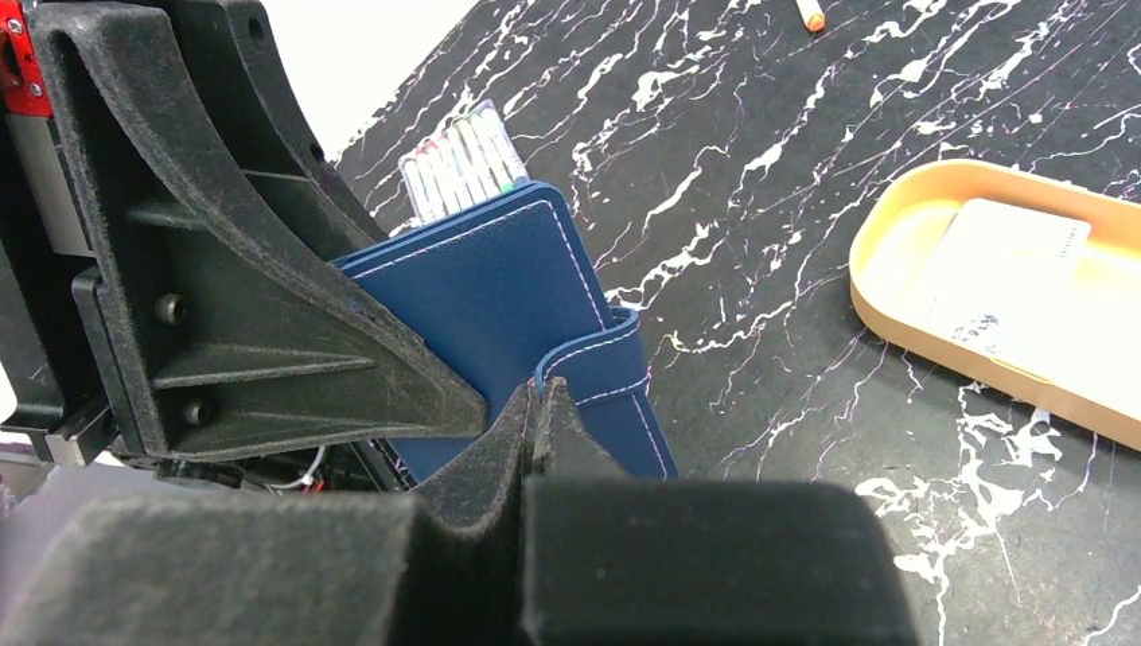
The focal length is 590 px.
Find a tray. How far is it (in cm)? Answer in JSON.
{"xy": [1083, 389], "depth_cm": 25.6}
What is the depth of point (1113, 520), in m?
0.268
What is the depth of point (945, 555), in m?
0.287
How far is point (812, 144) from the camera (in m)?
0.398
